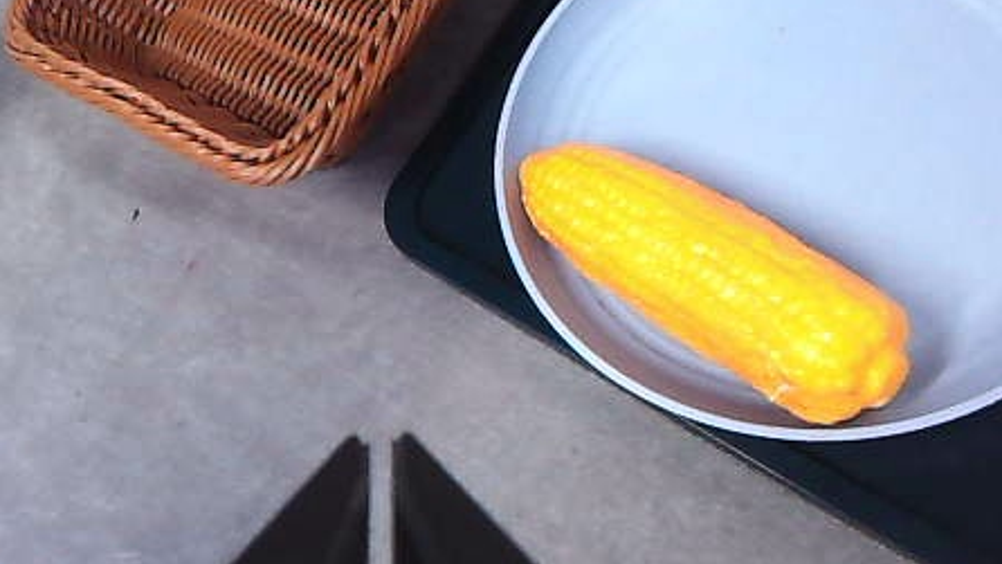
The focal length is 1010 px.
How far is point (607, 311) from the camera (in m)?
0.336
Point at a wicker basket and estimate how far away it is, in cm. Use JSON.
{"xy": [243, 21], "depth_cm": 46.4}
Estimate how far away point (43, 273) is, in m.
0.461
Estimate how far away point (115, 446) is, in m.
0.407
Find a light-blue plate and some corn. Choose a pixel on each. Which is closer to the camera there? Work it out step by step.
Light-blue plate: at (899, 21), depth ≈ 34.4 cm
Corn: at (715, 277), depth ≈ 29.4 cm
Compare the depths: 29.4 < 34.4
Closer: corn
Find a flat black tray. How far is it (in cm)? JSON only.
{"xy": [987, 515], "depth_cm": 28.0}
